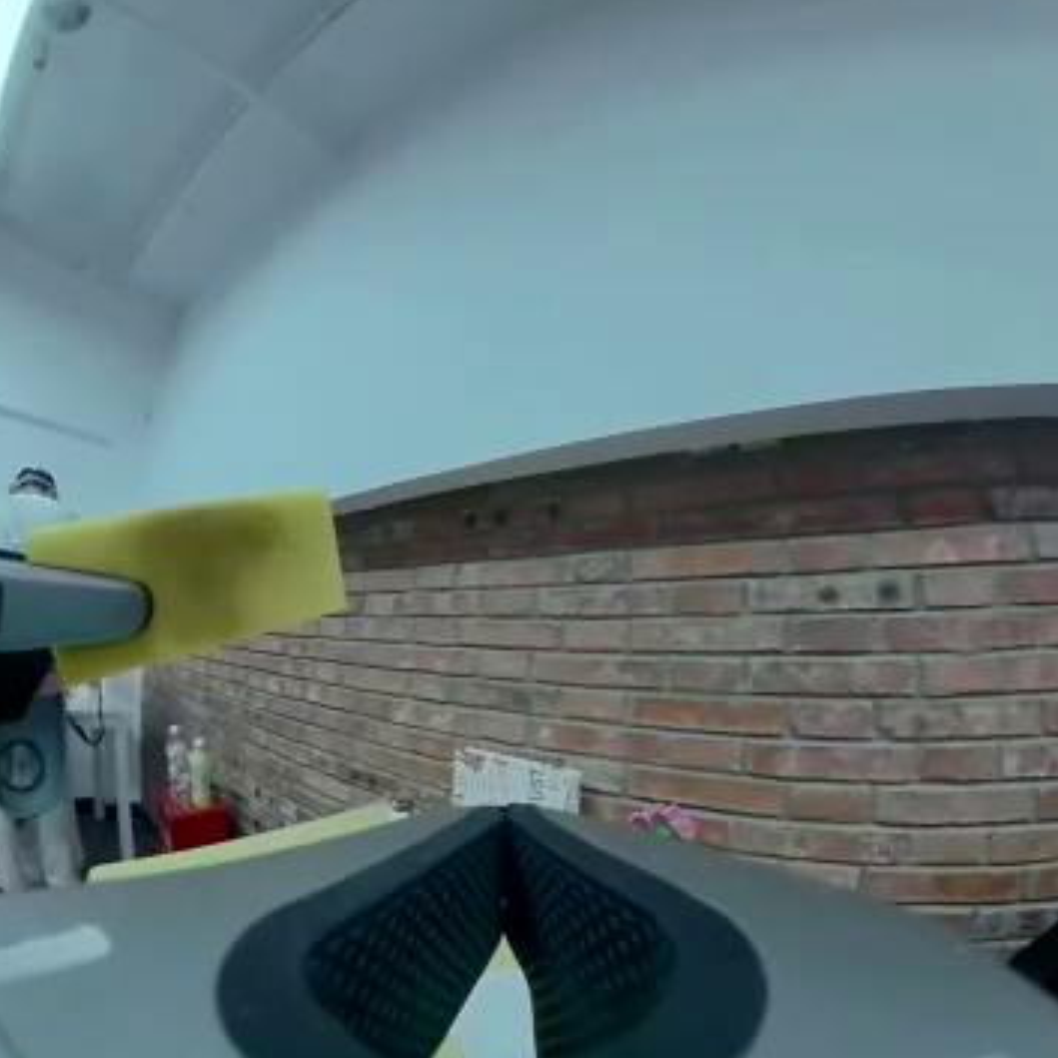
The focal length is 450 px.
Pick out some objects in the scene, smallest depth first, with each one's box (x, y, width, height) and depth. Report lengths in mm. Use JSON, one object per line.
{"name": "pink flower", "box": [629, 803, 69, 36], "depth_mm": 568}
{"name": "red box", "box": [156, 785, 78, 66], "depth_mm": 1154}
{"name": "plastic bottle", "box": [186, 737, 27, 72], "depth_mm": 1230}

